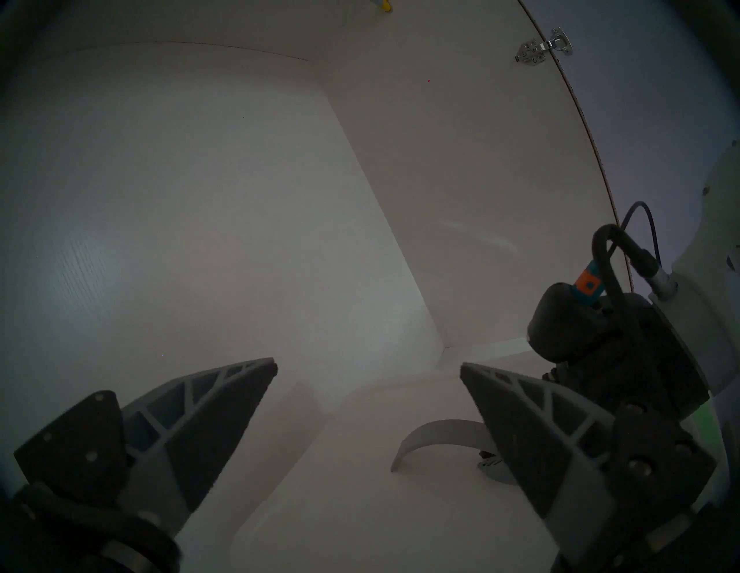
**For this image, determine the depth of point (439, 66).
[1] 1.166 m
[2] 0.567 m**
[2]

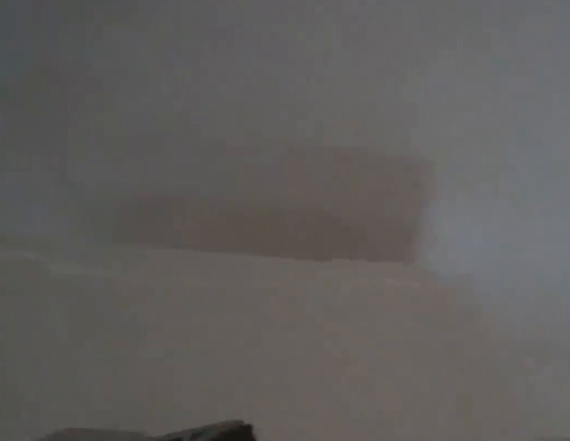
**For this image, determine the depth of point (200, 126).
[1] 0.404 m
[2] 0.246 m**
[1]

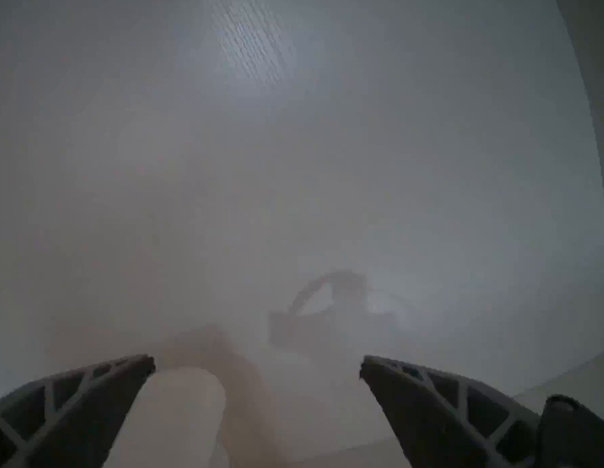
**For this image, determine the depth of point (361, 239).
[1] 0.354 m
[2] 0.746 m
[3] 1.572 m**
[1]

